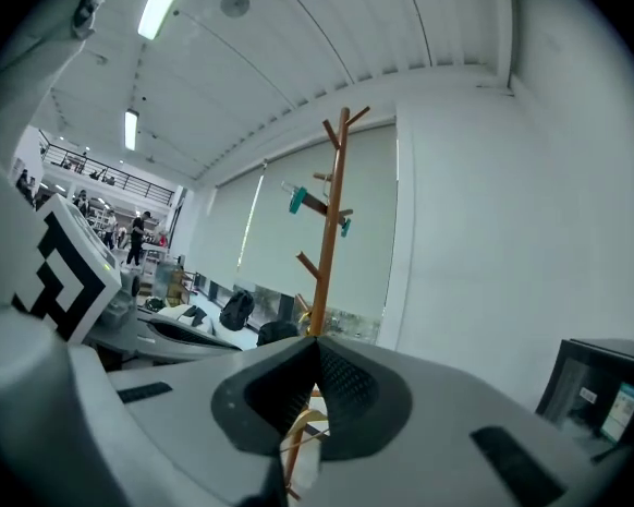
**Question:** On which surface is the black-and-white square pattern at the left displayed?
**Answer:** On the side of a white box-like object.

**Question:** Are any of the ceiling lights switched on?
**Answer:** Yes, they are.

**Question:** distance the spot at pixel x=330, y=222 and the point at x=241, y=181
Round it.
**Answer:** 2.6 meters

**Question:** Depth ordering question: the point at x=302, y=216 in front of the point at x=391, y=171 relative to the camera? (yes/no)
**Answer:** No

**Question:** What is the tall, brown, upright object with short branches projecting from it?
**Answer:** It is a wooden coat rack.

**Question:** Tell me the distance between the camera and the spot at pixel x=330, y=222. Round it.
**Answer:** Roughly 0.4 meters.

